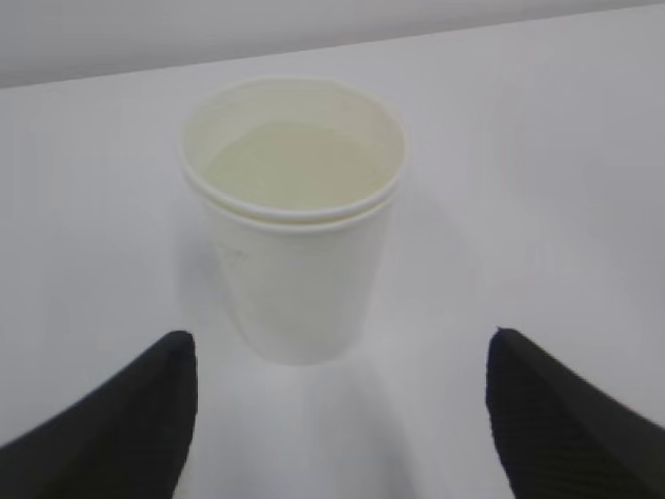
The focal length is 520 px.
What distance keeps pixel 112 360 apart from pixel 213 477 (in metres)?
0.063

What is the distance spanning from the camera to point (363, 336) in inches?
8.26

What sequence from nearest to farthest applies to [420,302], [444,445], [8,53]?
[444,445] → [420,302] → [8,53]

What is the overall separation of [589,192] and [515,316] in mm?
104

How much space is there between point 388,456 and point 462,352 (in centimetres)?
5.2

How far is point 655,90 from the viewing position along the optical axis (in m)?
0.361

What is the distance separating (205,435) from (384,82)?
273 millimetres

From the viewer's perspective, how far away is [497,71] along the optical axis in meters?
0.381

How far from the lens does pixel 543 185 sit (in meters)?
0.281

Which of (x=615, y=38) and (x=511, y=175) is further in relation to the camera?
(x=615, y=38)

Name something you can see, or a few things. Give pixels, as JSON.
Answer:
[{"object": "paper cup", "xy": [297, 240]}]

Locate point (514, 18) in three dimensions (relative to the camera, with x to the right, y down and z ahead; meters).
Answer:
(0.168, -0.214, 0.476)

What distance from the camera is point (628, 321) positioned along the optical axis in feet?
0.708

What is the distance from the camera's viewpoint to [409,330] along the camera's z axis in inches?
8.34

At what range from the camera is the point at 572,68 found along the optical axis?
38.5 centimetres

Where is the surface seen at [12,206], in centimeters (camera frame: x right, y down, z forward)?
(-16.2, -2.2, 26.3)

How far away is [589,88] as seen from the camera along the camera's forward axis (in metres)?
0.362

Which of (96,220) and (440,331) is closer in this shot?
(440,331)
